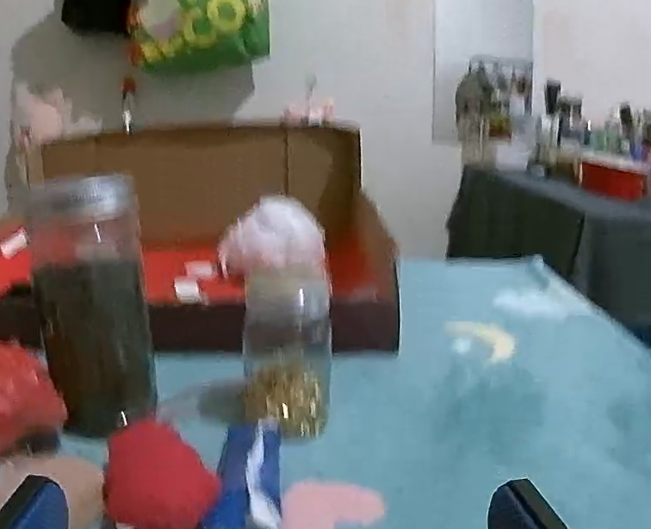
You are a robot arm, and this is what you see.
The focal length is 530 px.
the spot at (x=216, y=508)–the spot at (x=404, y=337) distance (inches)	8.7
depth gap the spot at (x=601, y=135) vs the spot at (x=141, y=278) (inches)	40.9
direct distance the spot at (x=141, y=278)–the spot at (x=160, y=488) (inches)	4.4
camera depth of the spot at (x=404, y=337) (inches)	14.8
